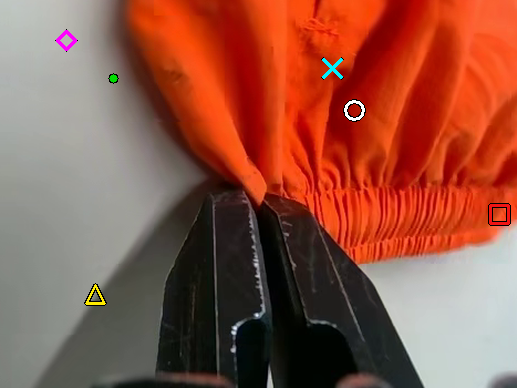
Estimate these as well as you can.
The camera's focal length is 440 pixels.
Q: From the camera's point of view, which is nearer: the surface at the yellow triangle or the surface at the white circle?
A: the surface at the yellow triangle
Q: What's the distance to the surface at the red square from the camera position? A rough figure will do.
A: 15 cm
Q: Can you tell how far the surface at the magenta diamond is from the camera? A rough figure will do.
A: 8 cm
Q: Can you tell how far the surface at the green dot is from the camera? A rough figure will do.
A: 8 cm
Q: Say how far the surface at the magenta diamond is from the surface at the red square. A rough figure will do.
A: 14 cm
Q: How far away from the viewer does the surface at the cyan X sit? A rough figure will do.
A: 10 cm
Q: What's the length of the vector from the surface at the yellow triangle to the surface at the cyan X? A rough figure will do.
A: 7 cm
